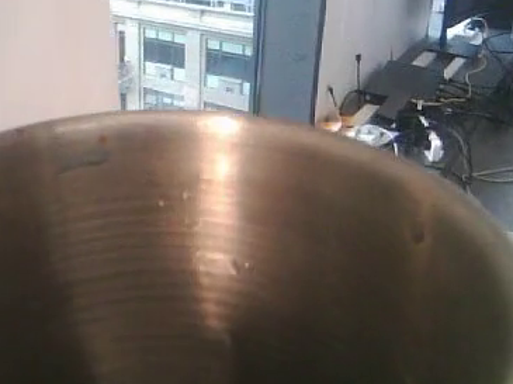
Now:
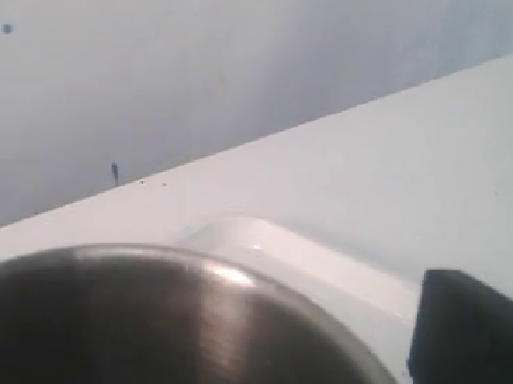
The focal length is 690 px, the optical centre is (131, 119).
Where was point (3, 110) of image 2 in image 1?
out of view
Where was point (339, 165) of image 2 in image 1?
out of view
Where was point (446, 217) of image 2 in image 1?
out of view
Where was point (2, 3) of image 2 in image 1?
out of view
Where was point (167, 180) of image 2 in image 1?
out of view
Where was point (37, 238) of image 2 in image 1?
out of view
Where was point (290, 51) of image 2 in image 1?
out of view
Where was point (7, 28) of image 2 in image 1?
out of view
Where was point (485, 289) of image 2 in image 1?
on the gripper
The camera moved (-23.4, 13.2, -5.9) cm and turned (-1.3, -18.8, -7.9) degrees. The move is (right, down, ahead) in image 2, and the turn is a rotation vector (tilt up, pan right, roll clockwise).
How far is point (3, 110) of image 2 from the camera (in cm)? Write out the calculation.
Match in image 1: out of view, so can't triangulate
Estimated depth ≈ 41.9 cm
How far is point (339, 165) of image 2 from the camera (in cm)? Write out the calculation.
Match in image 1: out of view, so can't triangulate
Estimated depth ≈ 44.1 cm
